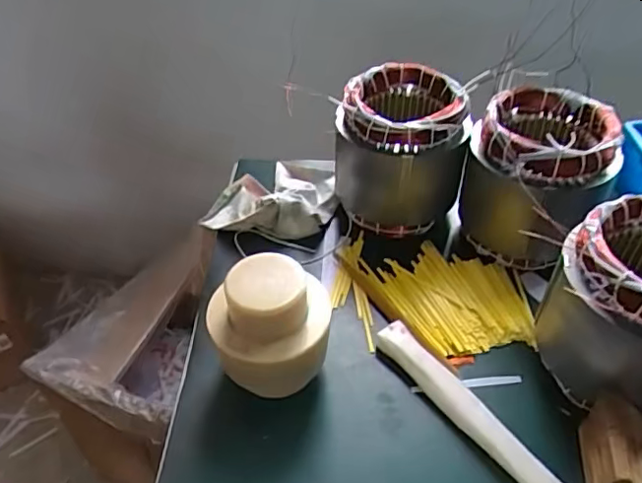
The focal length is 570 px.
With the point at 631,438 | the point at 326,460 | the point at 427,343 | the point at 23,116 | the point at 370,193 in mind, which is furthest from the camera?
the point at 23,116

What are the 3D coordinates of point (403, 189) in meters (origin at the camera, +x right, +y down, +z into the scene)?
(0.097, -0.061, 0.678)

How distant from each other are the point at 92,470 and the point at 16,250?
2.032ft

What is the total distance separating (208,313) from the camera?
0.517 m

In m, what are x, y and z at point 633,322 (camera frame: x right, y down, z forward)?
(0.250, 0.065, 0.459)

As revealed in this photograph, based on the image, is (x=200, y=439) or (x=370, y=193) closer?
(x=200, y=439)

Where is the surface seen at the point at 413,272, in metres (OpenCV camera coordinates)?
(0.108, 0.036, 0.670)

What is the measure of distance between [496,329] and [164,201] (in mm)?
995

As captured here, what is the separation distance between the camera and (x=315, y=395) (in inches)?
21.94

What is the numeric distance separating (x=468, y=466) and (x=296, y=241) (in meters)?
0.331

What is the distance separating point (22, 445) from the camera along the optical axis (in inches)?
51.18

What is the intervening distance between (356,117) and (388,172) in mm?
73

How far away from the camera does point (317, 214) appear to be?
71.4 centimetres

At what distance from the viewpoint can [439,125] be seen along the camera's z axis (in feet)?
2.051

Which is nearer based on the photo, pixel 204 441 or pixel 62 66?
pixel 204 441

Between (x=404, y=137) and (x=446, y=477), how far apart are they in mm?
348

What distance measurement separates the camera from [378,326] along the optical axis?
1.989ft

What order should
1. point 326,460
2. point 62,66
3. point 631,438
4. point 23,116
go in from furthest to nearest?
point 23,116 > point 62,66 > point 326,460 > point 631,438

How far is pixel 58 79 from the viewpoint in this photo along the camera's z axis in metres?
1.135

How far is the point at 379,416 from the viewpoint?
53.9cm

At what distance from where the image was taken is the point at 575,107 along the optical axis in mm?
662

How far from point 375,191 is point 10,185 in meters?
1.147
